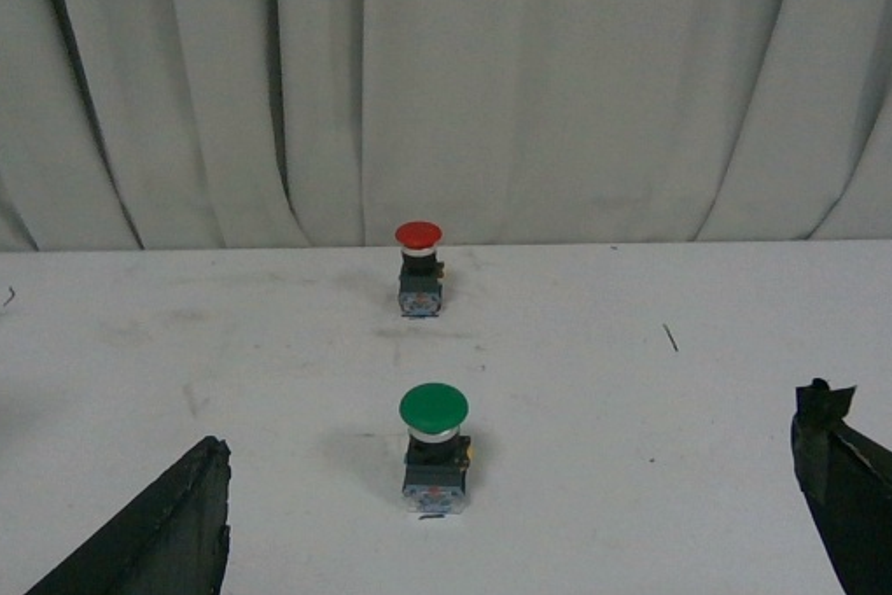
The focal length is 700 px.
<question>how far do the fingers have to go forward to get to the green-capped switch at (431, 445)</question>
<answer>21.4 centimetres ahead.</answer>
<question>In the end effector's frame, what is the left/right and up/down move toward the green-capped switch at (431, 445)?</question>
<answer>Just 0.8 centimetres left and 20.2 centimetres down.</answer>
